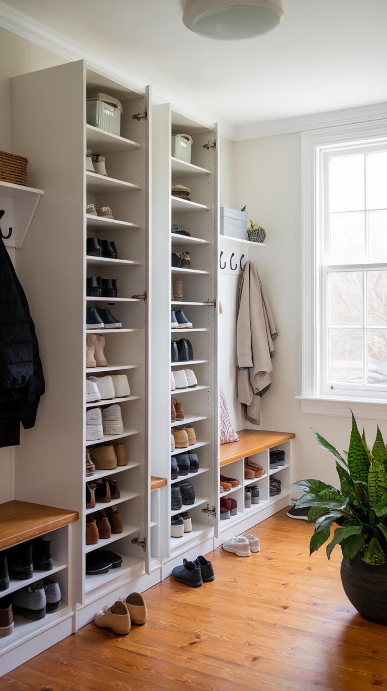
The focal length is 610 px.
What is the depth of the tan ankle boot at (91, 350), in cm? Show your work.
Edge pixels: (91, 333), (91, 367)
Real size parallel to the image plane ≈ 15.8 cm
Size in the image = 367 - 333 = 34 px
Depth = focal length * real size / size in the image = 610 * 15.8 / 34 = 283.5 cm
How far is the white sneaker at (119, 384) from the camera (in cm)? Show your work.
Edge pixels: (119, 374), (123, 397)
Real size parallel to the image plane ≈ 11.3 cm
Size in the image = sqrt((123 - 119)^2 + (397 - 374)^2) = 23 px
Depth = focal length * real size / size in the image = 610 * 11.3 / 23 = 299.7 cm
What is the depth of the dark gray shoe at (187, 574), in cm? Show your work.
Edge pixels: (171, 573), (201, 573)
Real size parallel to the image plane ≈ 15.6 cm
Size in the image = 201 - 171 = 30 px
Depth = focal length * real size / size in the image = 610 * 15.6 / 30 = 317.2 cm
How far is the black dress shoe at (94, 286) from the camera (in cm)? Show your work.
Edge pixels: (95, 276), (95, 296)
Real size parallel to the image plane ≈ 9.3 cm
Size in the image = 296 - 276 = 20 px
Depth = focal length * real size / size in the image = 610 * 9.3 / 20 = 283.6 cm
